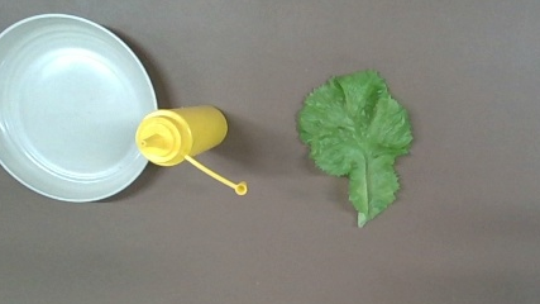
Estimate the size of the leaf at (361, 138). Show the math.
Actual size ~ 13.9 cm
Endpoints: (324, 84), (397, 189)
Size in the image = sqrt((397 - 324)**2 + (189 - 84)**2) = 128 px
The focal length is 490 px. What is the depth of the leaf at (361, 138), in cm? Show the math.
Depth = focal length * actual size / size in the image = 490 * 13.9 / 128 = 53.2 cm
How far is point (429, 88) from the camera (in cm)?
53.4
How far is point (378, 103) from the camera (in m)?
0.52
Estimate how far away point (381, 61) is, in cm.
52.9
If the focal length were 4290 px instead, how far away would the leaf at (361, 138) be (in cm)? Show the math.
Depth = focal length * actual size / size in the image = 4290 * 13.9 / 128 = 465.9 cm
